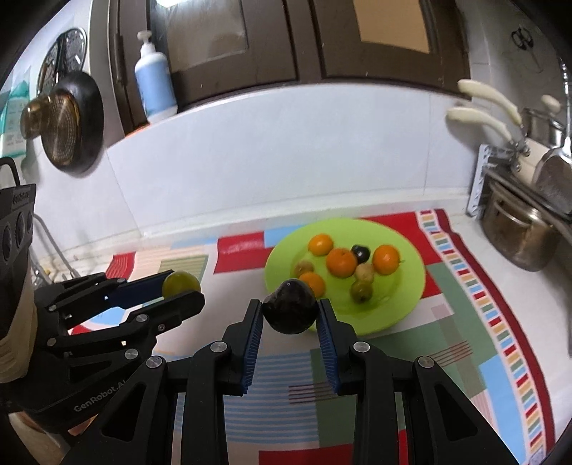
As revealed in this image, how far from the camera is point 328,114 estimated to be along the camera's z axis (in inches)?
11.03

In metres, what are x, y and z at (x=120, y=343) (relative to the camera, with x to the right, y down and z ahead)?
(-0.080, 0.046, 0.074)

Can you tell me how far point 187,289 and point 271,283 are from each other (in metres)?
0.157

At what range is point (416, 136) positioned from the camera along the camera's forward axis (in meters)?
0.294

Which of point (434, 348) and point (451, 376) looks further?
point (434, 348)

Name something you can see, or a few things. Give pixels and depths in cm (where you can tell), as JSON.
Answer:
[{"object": "dark avocado", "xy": [290, 310], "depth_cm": 10.4}, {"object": "soap bottle", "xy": [156, 77]}, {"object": "plate", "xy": [411, 283], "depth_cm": 24.2}, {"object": "colourful patterned mat", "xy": [461, 304], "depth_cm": 21.6}, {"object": "pan", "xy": [66, 125]}]

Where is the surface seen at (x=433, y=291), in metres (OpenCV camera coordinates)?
(0.193, 0.061, 0.243)

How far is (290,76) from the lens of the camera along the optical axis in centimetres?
29.1

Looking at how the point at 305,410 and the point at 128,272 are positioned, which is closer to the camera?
the point at 305,410

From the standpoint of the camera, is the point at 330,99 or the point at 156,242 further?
the point at 156,242

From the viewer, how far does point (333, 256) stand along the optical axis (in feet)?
0.915

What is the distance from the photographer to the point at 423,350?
186mm

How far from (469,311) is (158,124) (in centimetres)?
52.7

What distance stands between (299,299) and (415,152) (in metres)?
0.353

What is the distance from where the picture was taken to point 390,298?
0.786 ft

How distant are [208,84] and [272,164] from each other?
19.7 centimetres

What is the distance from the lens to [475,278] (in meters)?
0.239

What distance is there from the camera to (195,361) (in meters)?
0.065
